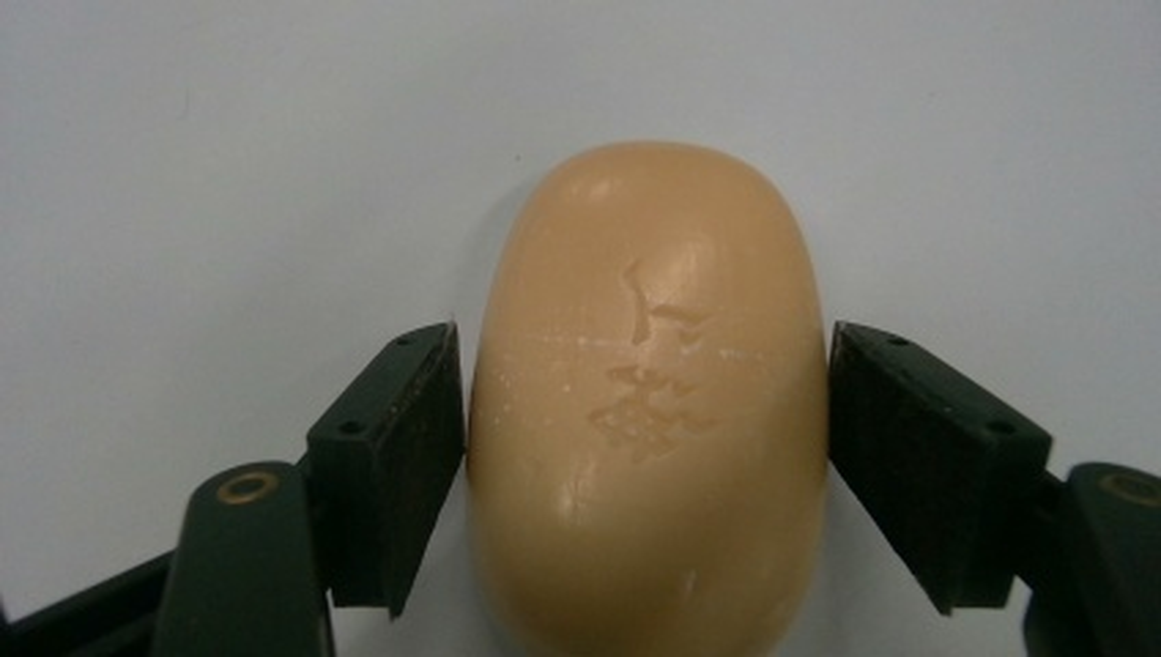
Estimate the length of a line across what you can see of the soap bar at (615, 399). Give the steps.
True size ≈ 5.1 cm
Opposite edges: (472, 399), (825, 399)
Size in the image = 825 − 472 = 353 px
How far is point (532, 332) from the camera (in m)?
0.084
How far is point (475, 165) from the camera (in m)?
0.131
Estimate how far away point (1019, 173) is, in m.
0.126
